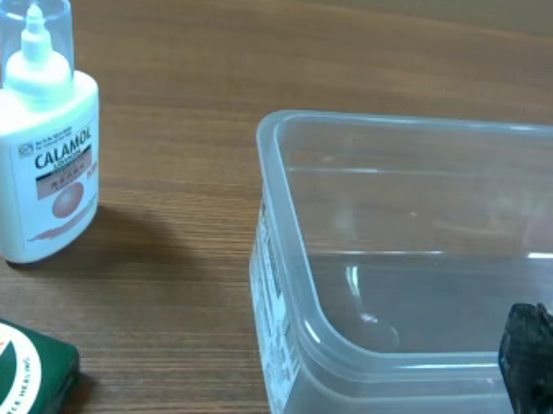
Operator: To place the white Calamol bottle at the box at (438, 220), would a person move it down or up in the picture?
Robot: down
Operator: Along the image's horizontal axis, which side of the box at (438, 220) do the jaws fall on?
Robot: left
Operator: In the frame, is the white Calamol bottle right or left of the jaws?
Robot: left
